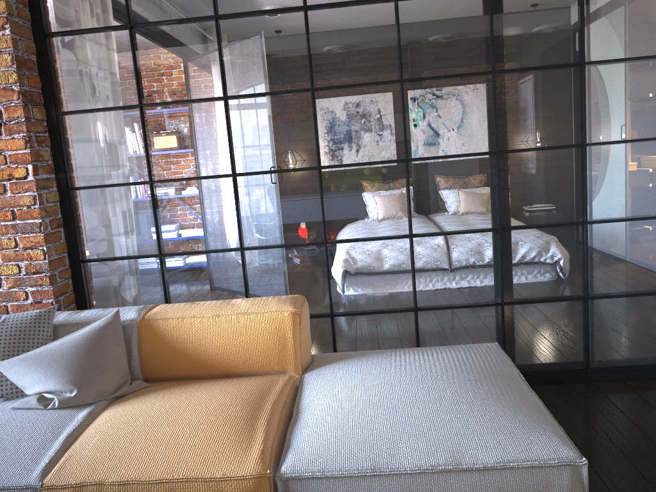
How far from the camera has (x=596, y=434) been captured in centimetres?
237

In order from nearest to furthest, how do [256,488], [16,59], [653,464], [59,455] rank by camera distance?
1. [256,488]
2. [59,455]
3. [653,464]
4. [16,59]

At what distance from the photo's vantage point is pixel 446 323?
2885 millimetres

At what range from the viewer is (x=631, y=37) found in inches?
103

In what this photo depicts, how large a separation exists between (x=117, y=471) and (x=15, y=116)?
5.87 ft

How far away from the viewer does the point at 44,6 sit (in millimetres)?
2744

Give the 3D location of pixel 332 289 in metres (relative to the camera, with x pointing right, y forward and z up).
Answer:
(0.02, 2.89, -0.20)

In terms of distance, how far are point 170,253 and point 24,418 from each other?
111 cm

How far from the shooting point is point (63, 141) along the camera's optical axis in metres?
2.84

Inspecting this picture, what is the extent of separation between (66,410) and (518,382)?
1647 mm

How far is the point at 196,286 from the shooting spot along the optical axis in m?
2.93

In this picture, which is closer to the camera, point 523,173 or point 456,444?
point 456,444

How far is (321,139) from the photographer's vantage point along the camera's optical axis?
2773 millimetres

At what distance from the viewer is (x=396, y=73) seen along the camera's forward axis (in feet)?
8.87

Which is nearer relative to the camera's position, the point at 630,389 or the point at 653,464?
the point at 653,464

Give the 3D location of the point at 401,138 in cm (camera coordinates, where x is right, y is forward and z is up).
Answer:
(35, 275, 54)

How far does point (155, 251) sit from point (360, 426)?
1.58 meters

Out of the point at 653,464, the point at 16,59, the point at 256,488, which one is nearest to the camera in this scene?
the point at 256,488

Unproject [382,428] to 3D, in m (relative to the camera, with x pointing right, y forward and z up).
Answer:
(0.17, 1.78, -0.56)

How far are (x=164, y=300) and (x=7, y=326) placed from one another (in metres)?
0.78

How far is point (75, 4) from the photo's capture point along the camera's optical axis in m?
2.73

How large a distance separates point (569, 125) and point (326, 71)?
3.88ft

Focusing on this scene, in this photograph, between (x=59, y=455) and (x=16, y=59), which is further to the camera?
(x=16, y=59)
